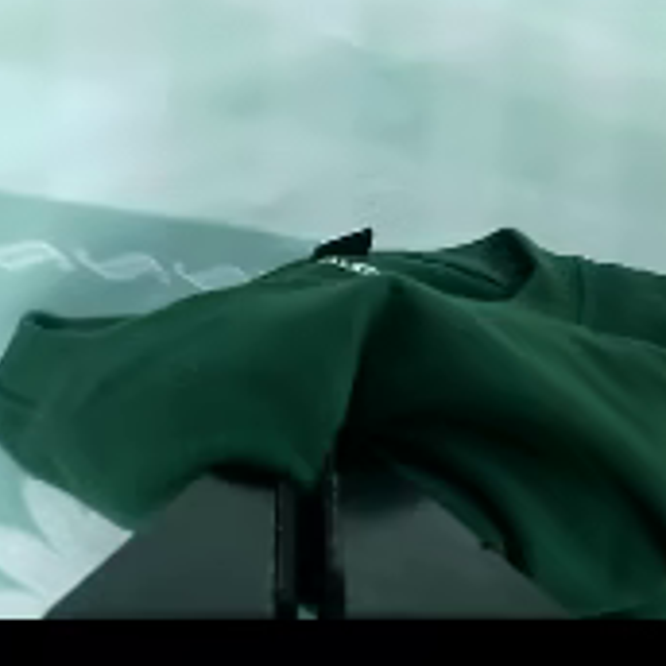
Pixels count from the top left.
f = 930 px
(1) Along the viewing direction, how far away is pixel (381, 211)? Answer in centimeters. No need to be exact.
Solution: Roughly 37 centimeters.
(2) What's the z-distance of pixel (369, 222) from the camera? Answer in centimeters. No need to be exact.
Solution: Roughly 37 centimeters.
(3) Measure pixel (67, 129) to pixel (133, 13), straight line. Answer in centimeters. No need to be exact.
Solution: Roughly 5 centimeters.
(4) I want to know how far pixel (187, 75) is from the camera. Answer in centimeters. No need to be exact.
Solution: Roughly 33 centimeters.
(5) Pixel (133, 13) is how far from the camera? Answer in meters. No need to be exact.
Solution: Roughly 0.32 meters.
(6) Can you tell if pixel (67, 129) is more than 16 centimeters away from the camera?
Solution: Yes.
